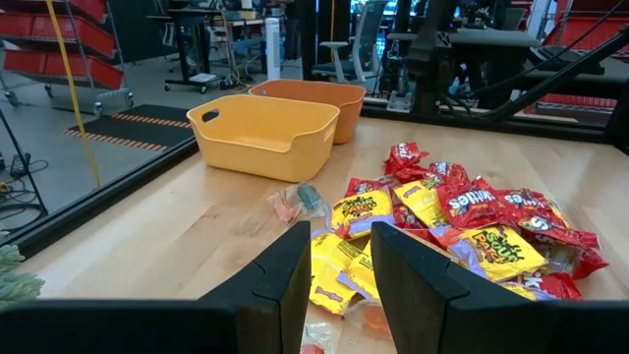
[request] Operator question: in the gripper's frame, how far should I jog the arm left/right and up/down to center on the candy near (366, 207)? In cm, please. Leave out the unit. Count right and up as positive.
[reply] (4.2, -9.1)
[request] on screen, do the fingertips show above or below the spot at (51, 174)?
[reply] below
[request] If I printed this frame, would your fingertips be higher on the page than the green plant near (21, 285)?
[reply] yes
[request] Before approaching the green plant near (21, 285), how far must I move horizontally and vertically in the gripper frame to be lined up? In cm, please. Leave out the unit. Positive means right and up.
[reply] (-17.0, -5.6)
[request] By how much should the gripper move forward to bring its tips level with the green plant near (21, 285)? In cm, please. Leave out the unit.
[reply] 4.4
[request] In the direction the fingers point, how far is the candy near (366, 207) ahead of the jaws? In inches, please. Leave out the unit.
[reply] 8.6
